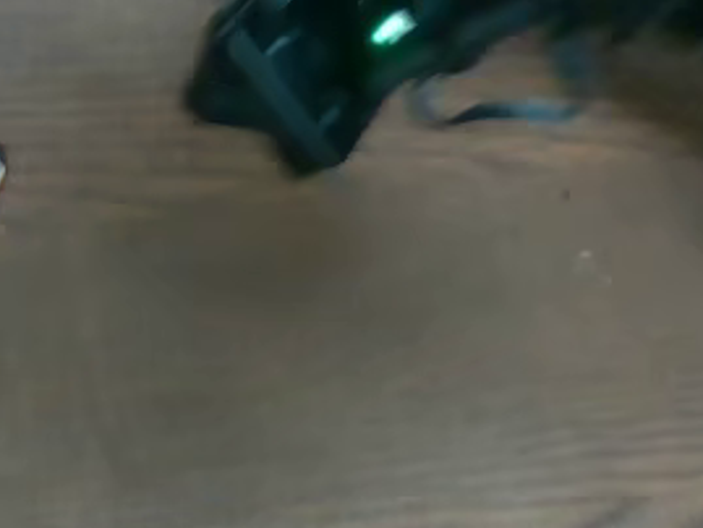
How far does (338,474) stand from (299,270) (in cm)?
10.3

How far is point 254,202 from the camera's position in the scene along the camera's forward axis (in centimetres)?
44.0

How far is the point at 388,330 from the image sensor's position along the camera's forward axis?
422mm

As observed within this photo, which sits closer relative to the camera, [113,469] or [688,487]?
[113,469]

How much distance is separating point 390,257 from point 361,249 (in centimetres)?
1.5

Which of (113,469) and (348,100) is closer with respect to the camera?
(348,100)

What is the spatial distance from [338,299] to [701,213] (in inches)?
8.23

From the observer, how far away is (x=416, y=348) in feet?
1.379

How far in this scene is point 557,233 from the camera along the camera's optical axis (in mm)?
452

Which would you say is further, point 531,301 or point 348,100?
point 531,301

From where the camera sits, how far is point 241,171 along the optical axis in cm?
44.6

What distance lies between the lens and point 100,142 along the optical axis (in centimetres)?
44.3

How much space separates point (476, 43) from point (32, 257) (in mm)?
247

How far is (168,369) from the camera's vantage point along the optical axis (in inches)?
15.88

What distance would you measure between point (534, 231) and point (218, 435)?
0.195 metres

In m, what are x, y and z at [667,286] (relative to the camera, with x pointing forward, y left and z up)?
(0.448, -0.168, -0.012)

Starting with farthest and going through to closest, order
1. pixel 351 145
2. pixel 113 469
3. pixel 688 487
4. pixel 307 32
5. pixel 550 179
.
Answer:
pixel 550 179, pixel 688 487, pixel 113 469, pixel 351 145, pixel 307 32

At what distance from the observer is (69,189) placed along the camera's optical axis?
43.2cm

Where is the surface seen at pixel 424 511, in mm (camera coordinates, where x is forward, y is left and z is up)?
(392, -34, -116)

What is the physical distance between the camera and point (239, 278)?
16.69 inches

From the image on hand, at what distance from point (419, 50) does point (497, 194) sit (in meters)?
0.176

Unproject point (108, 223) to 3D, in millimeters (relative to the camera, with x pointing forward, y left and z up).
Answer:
(427, 121, 20)

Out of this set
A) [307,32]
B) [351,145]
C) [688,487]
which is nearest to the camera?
[307,32]
